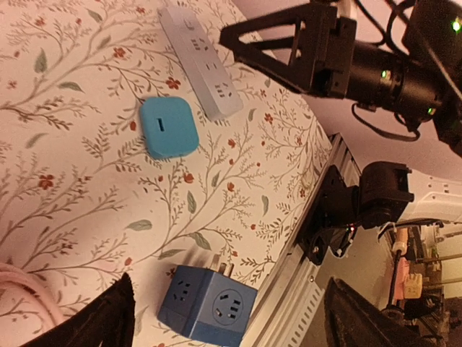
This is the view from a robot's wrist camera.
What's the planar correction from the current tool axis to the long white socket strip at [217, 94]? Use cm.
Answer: Left: 1 cm, up: 5 cm.
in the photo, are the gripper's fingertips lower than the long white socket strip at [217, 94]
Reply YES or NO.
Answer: YES.
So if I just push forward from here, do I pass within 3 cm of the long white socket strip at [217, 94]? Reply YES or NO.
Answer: NO.
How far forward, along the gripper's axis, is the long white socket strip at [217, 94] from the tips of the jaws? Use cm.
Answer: 23 cm.
